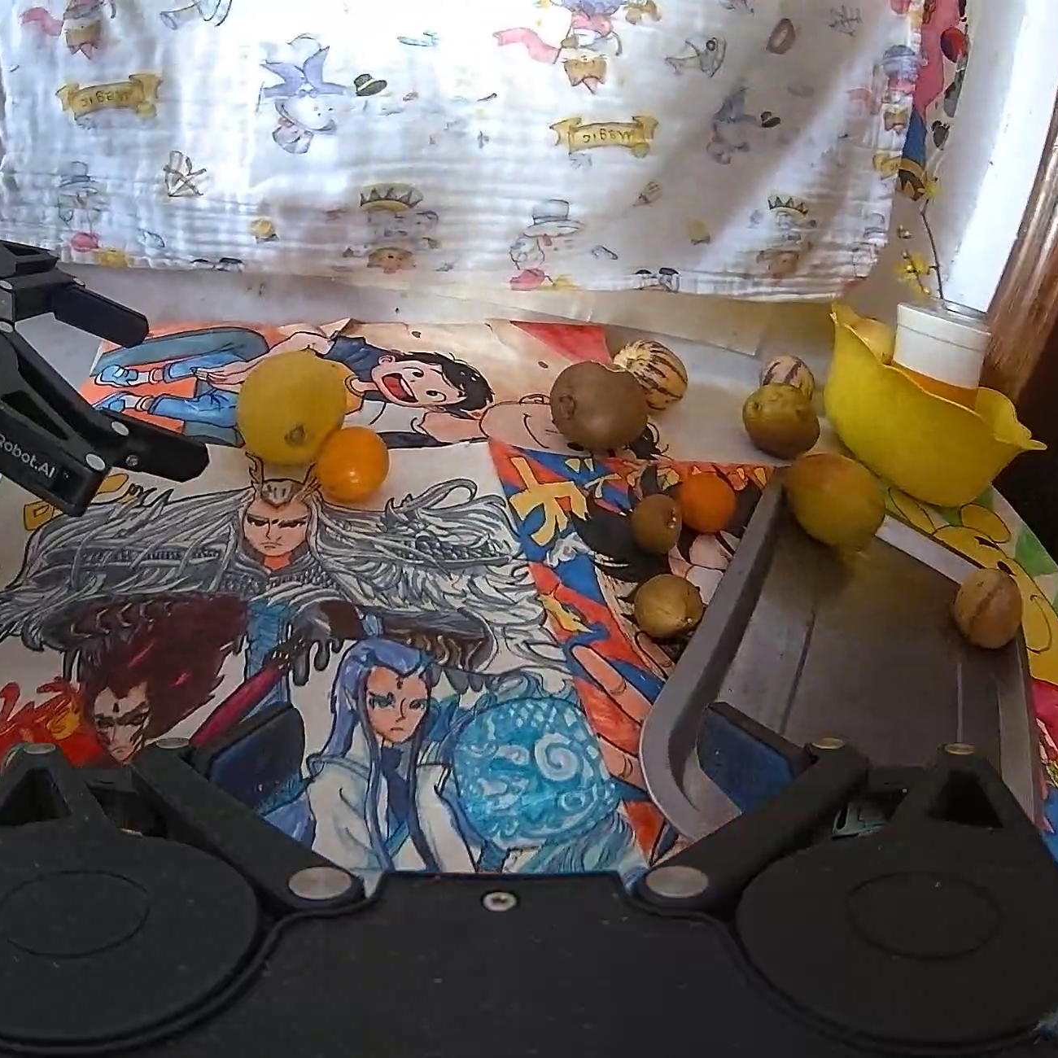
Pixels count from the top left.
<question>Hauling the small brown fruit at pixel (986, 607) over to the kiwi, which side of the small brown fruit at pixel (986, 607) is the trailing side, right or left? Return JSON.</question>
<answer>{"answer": "right"}</answer>
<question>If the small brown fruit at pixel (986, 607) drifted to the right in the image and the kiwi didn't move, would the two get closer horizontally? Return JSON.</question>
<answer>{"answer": "no"}</answer>
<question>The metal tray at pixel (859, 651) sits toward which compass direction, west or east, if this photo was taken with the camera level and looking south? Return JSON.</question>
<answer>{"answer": "west"}</answer>
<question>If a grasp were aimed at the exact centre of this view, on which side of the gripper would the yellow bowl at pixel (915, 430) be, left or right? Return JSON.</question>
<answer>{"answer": "right"}</answer>
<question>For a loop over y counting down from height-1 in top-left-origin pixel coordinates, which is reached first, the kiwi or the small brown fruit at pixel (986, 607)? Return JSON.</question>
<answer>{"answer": "the small brown fruit"}</answer>
